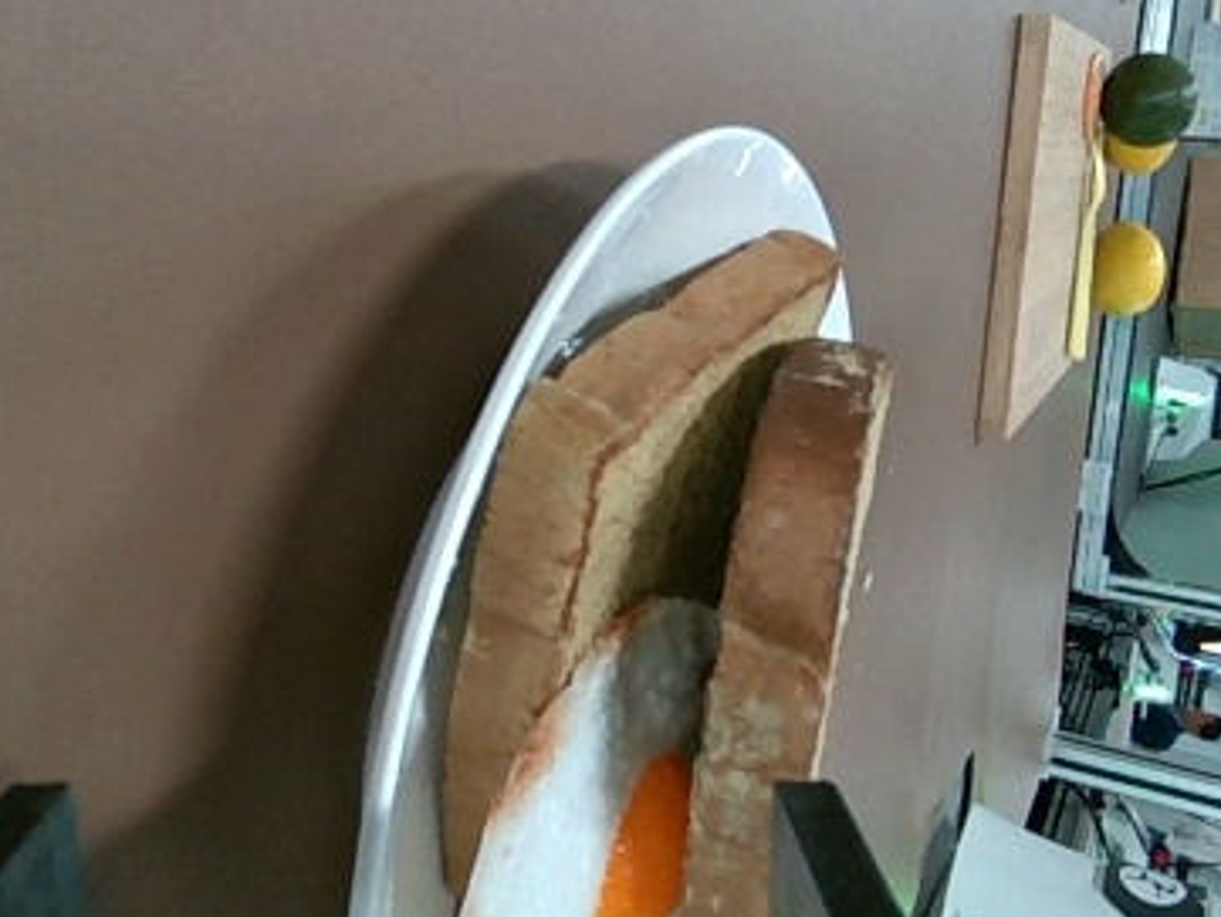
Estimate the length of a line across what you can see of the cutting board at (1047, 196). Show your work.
Physical size ≈ 23.5 cm
Edge pixels: (1024, 422), (1066, 25)
Size in pixels = √((1066 - 1024)² + (422 - 25)²) = 399 px
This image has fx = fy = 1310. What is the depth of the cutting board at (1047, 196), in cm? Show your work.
Depth = focal length · physical size / size in pixels = 1310 · 23.5 / 399 = 77.2 cm
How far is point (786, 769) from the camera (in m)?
0.208
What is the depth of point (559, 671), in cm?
20.9
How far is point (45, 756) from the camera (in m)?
0.155
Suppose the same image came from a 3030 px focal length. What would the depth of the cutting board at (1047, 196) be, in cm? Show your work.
Depth = focal length · physical size / size in pixels = 3030 · 23.5 / 399 = 178.5 cm
